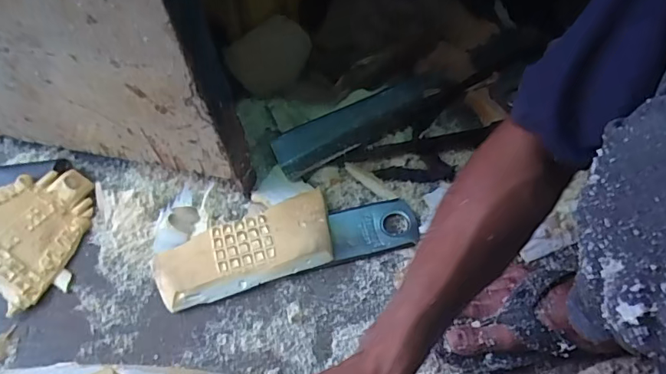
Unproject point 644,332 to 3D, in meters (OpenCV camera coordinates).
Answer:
(0.167, 0.079, 0.264)

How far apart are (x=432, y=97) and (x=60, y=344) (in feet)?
2.031

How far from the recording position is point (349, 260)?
2.046 ft

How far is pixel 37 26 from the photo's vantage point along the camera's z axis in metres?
0.480

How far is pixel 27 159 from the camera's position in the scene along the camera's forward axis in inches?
28.53

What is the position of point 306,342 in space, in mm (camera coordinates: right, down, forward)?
(-31, 184, 565)

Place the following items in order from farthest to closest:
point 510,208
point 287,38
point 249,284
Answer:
1. point 287,38
2. point 249,284
3. point 510,208

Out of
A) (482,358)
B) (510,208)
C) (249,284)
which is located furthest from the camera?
(249,284)

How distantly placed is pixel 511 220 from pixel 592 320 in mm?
198

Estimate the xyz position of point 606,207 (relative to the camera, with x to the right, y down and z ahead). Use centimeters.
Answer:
(13.1, 1.0, 23.7)

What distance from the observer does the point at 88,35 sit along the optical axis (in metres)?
0.474

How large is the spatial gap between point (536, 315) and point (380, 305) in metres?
0.174

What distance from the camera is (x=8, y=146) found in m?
0.733

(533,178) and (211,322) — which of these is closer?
(533,178)

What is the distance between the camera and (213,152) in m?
0.595

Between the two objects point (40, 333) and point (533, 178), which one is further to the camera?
point (40, 333)

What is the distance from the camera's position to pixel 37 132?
663mm

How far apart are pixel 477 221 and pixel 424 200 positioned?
317 millimetres

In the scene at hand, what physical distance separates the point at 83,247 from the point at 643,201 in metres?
0.644

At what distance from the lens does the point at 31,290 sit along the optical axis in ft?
1.951

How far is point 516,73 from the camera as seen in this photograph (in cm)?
78.5

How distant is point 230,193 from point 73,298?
0.803 feet

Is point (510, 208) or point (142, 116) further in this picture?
point (142, 116)
